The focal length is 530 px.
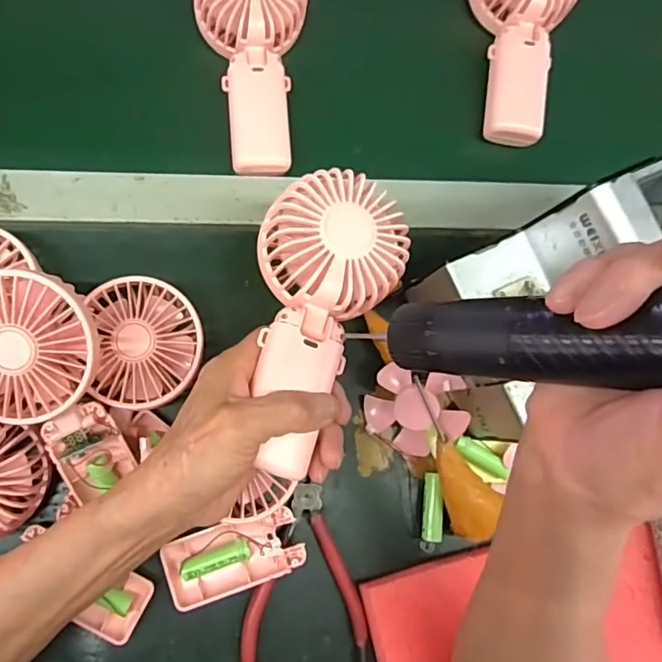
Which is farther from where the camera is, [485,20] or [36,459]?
[485,20]

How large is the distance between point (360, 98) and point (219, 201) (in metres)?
0.328

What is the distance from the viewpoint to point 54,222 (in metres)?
0.366

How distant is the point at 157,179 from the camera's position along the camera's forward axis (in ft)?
1.286

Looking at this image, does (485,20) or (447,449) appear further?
(485,20)

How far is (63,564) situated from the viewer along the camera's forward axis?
0.257m

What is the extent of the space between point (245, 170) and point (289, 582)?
308 millimetres

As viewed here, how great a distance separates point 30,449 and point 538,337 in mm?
298

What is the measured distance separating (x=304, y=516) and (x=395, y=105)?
1.624 ft

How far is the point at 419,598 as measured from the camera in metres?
0.363

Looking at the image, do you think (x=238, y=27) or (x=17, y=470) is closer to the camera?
(x=17, y=470)

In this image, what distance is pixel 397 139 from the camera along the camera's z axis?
668mm

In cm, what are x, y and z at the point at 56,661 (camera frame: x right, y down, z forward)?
(-18.5, 22.3, 31.9)

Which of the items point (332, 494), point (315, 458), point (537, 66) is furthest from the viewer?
point (537, 66)

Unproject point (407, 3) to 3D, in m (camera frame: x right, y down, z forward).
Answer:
(0.075, -0.350, 0.605)

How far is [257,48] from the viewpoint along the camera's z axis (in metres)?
0.418

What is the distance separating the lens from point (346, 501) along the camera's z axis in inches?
15.52

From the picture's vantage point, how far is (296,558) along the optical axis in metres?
0.351

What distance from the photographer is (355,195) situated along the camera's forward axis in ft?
1.043

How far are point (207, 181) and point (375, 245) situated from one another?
15.9 cm

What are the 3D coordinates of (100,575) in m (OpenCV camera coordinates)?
(-0.127, 0.134, 0.266)

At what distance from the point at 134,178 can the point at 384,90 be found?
14.58 inches

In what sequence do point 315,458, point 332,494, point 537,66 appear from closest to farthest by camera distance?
1. point 315,458
2. point 332,494
3. point 537,66
